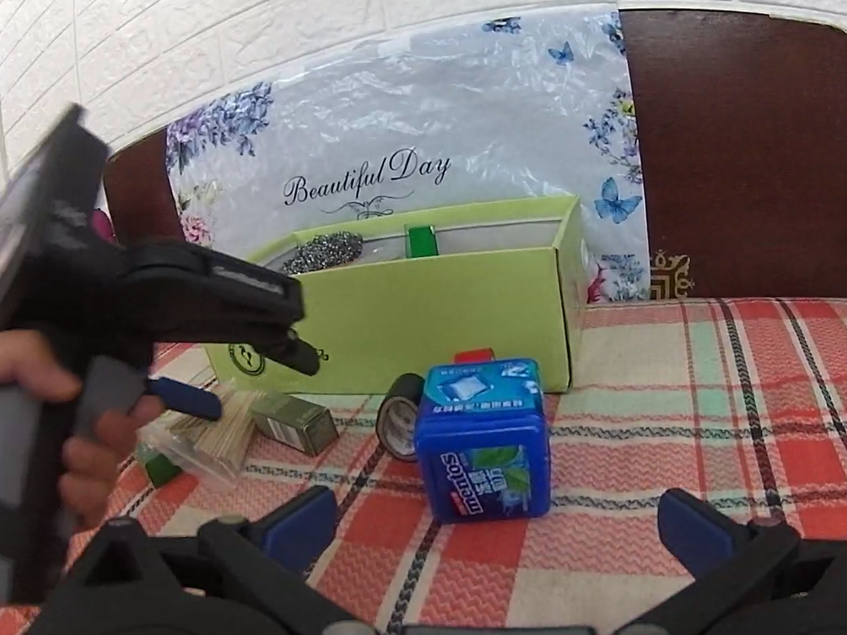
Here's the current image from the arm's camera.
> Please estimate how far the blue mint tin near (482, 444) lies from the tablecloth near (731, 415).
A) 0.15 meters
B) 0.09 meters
A) 0.15 meters
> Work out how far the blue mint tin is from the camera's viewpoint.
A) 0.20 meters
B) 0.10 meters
A) 0.20 meters
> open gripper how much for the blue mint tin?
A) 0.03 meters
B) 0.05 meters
B) 0.05 meters
